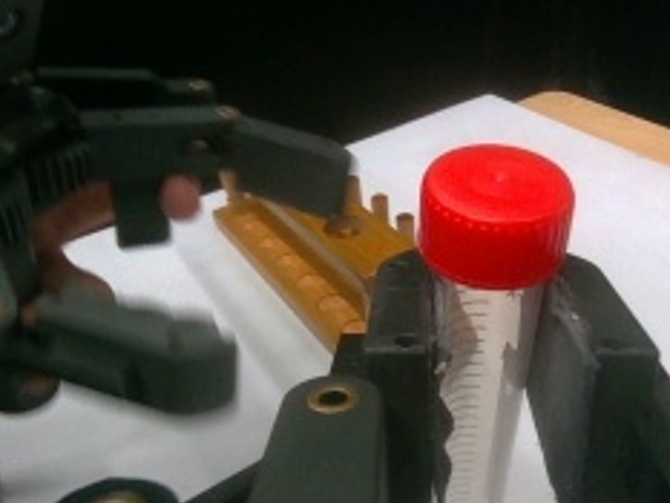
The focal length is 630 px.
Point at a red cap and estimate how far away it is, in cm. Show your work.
Location: (496, 205)
Opposite edges: (422, 204), (567, 228)
Span in pixels = √((567 - 422)² + (228 - 204)²) = 147 px
True span ≈ 1.7 cm
Distance from the camera = focal length × true span / span in pixels = 630 × 1.7 / 147 = 7.3 cm
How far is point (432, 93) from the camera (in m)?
1.422
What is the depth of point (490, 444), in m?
0.095
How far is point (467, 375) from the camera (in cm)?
8.7
